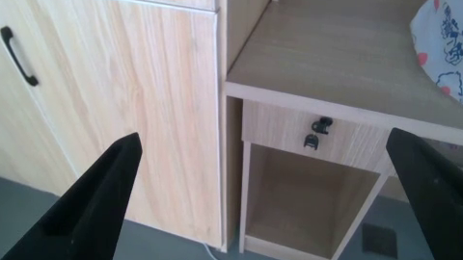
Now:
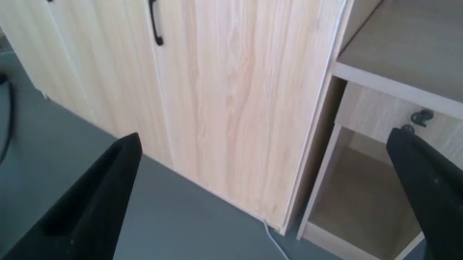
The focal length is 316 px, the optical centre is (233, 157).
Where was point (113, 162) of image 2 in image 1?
on the gripper
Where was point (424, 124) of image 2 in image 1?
[326, 131]
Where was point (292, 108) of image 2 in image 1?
[196, 132]
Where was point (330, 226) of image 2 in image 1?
[269, 234]
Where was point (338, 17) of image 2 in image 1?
[213, 36]
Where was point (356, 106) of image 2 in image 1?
[258, 122]
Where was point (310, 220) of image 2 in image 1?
[247, 233]
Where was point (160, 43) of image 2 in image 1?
[34, 83]
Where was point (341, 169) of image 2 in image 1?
[271, 172]
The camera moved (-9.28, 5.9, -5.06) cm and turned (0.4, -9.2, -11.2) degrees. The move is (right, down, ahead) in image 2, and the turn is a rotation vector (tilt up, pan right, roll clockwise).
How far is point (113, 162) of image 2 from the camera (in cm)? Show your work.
Match in image 1: it moves with the camera, so can't triangulate
Depth by eye ≈ 11.1 cm
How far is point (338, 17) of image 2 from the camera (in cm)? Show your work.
Match in image 1: (213, 36)
Lens distortion: small
Without the rotation = (213, 36) rotated by (-0.4, 9.2, 11.2) degrees = (287, 41)
Disparity in x = 287 - 338 = -51 px
Pixels from centre = 287 - 233 = 54 px
Depth = (focal length * move right - pixels from centre * move ahead) / disparity = (316 * (-9.28) - 54 * (-5.06)) / (-51) = (-2932.48 - (-273.24)) / (-51) = -2659.24 / (-51) = 52.1 cm
